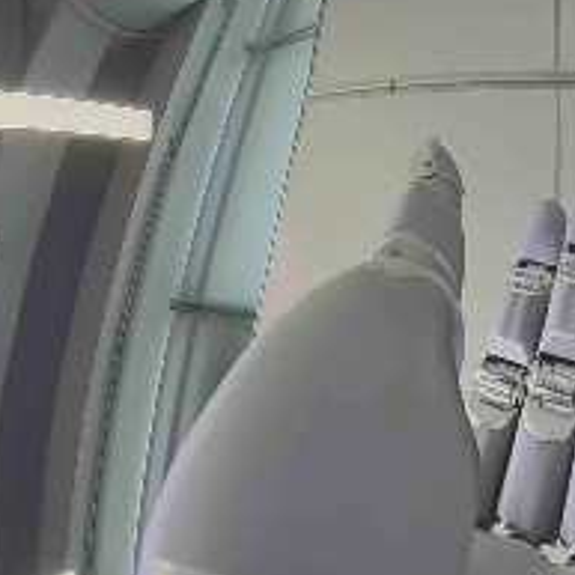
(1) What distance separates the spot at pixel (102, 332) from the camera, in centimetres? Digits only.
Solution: 169.9
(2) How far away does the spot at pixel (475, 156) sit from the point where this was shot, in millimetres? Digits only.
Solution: 1060
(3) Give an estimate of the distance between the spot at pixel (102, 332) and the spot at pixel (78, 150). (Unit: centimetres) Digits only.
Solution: 81.0
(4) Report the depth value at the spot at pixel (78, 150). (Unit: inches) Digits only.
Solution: 78.5
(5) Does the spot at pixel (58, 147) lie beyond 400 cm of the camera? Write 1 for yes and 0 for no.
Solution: 0
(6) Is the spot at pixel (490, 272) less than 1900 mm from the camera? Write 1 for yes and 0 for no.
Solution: 1
